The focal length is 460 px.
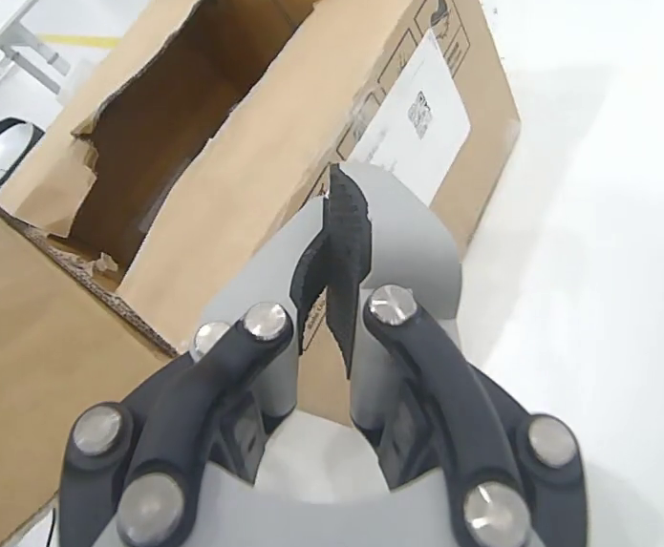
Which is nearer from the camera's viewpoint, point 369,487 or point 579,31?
point 369,487

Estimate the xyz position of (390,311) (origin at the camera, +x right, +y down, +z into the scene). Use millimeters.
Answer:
(9, 7, 81)

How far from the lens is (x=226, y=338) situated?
0.272 ft

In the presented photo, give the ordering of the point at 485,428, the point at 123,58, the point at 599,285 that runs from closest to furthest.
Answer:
the point at 485,428
the point at 599,285
the point at 123,58

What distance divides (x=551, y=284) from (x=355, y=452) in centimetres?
15.3

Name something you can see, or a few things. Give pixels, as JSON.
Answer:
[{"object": "box", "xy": [274, 96]}]

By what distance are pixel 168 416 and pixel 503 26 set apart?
0.42 meters

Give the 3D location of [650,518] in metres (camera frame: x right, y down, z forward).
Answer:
(0.139, 0.109, 0.208)

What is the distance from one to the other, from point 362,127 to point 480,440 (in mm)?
156

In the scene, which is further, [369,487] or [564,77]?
[564,77]

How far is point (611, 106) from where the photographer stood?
29.0 cm

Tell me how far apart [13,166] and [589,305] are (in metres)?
2.36

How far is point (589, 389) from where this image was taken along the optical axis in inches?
9.44

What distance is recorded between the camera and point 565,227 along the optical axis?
0.28m

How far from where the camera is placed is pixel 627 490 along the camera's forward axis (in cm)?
21.7

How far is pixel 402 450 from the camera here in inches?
3.42

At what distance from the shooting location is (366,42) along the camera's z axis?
20.1 cm

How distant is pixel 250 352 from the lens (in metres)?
0.08
